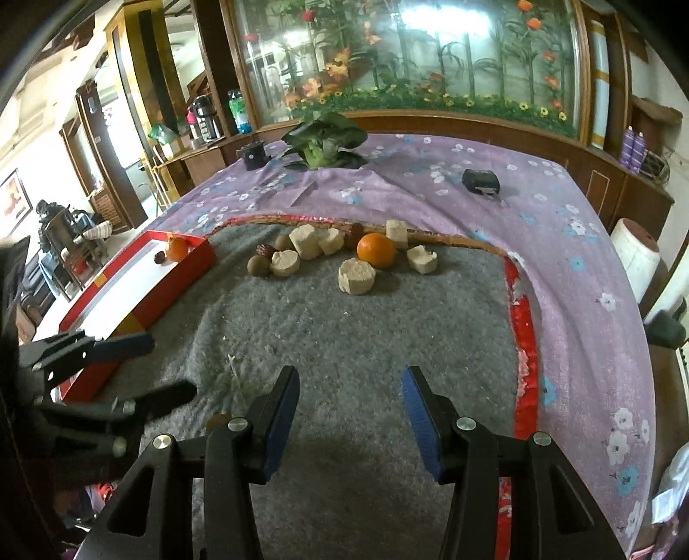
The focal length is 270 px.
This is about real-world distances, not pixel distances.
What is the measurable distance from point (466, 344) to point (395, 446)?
0.085 metres

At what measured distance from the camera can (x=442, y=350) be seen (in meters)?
0.173

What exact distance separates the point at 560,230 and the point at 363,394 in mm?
310

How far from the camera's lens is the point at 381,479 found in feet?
0.411

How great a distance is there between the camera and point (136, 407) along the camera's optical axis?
0.093 metres

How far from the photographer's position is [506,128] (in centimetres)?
83.0

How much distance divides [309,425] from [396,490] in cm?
6.7

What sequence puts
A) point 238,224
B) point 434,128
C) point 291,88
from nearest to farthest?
1. point 238,224
2. point 434,128
3. point 291,88

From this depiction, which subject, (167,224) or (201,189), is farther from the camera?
(201,189)

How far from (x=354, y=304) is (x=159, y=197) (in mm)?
2429

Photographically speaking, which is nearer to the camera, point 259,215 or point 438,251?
point 438,251

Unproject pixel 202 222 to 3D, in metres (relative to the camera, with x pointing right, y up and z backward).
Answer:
(-0.251, 0.146, -0.395)

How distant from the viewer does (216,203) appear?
1.462ft

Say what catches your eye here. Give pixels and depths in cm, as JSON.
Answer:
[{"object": "loose orange", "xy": [377, 250], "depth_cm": 21.9}]

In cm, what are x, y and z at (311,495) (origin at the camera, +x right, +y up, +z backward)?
(-2.1, -10.8, -12.3)

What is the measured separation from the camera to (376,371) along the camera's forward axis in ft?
0.567

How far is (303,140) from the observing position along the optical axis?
0.401m

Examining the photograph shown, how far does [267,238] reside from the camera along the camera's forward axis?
0.967ft
